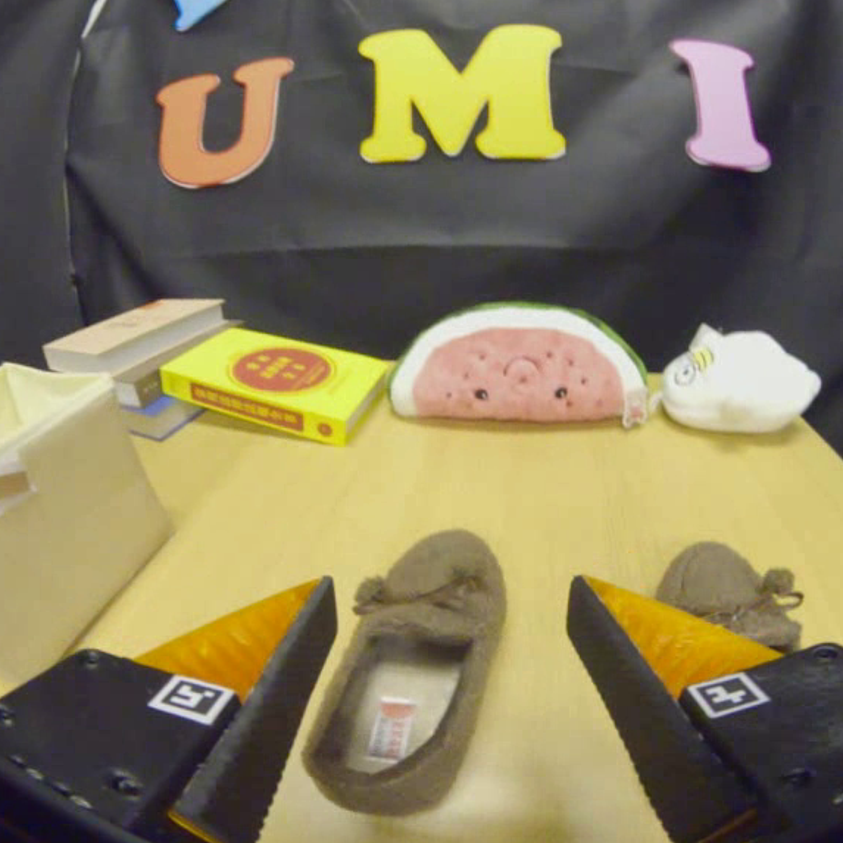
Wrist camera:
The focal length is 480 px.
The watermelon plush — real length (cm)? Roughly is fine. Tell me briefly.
At its longest, the watermelon plush measures roughly 29 cm.
